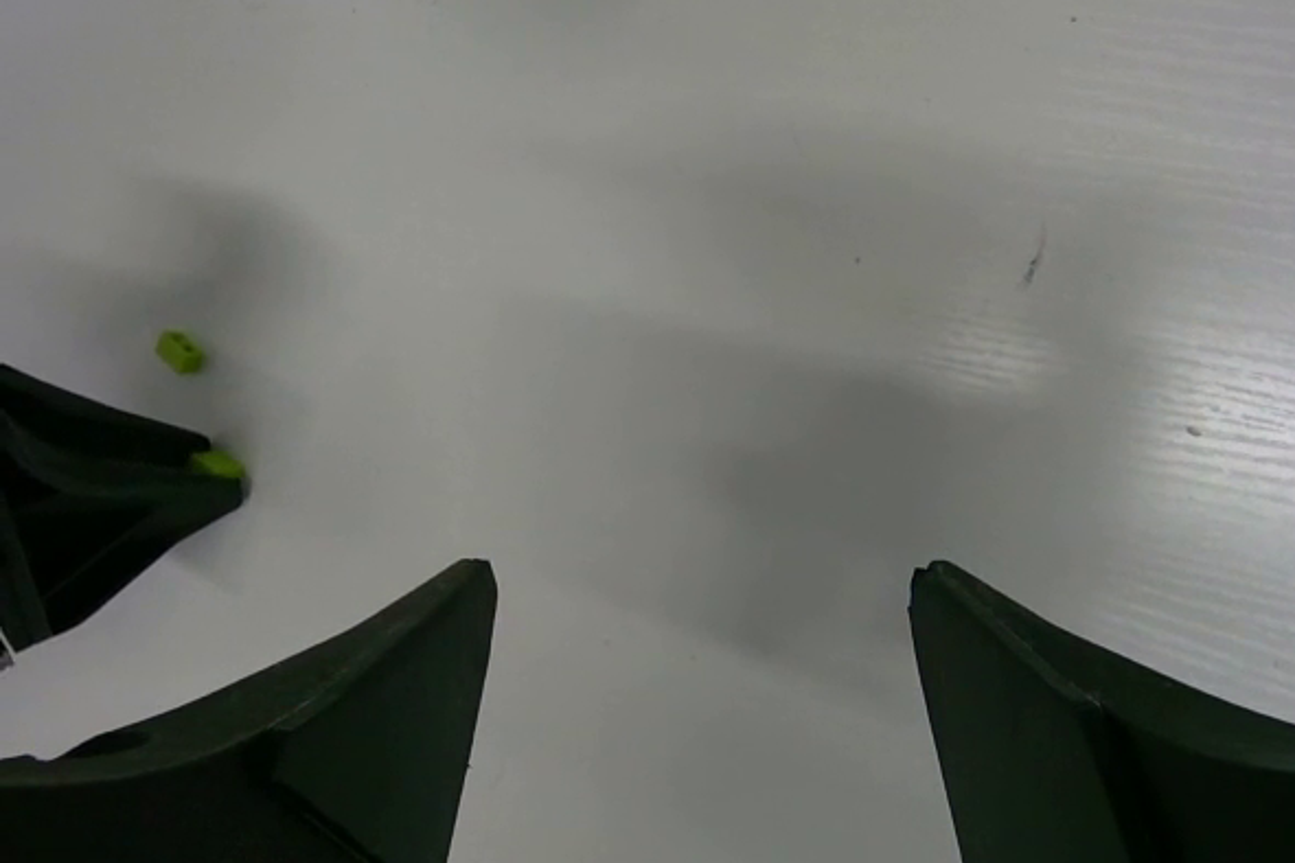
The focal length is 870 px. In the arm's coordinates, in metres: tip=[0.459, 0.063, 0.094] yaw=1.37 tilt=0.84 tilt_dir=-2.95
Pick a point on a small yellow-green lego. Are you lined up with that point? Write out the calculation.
Small yellow-green lego: at (178, 349)
Spot straight below the gripper: (851, 492)
Error right in the picture ~ -0.266 m
Error up in the picture ~ 0.046 m
Picture right, in the arm's axes = (cos(yaw), sin(yaw)) = (cos(1.37), sin(1.37)) = (0.199, 0.980)
Picture up, in the arm's axes = (-sin(yaw), cos(yaw)) = (-0.980, 0.199)
Move = error right * picture right + error up * picture up = -0.266 * (0.199, 0.980) + 0.046 * (-0.980, 0.199) = (-0.098, -0.252) m
Target = tip + move = (0.459, 0.063) + (-0.098, -0.252) = (0.361, -0.189) m
Distance to move = sqrt((-0.098)**2 + (-0.252)**2) = 0.270 m
Lined up (within 0.02 m)? 0.270 >= 0.02, so no
